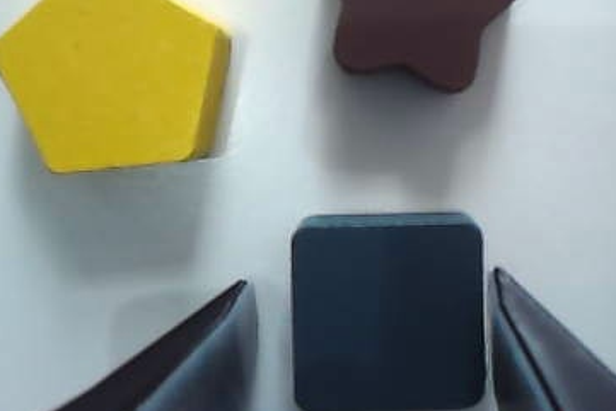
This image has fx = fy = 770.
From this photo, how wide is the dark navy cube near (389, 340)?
about 31 mm
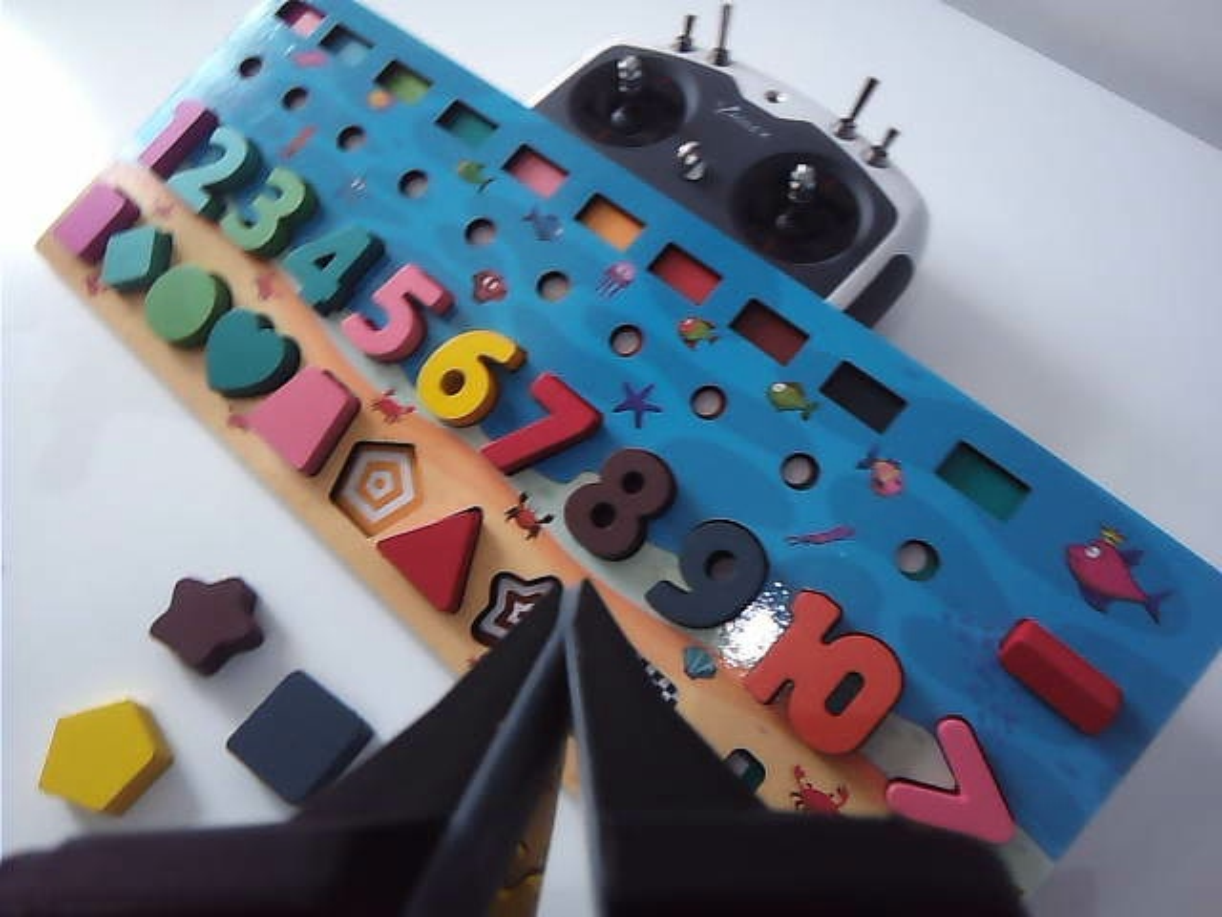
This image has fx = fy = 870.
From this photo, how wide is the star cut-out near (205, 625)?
about 33 mm
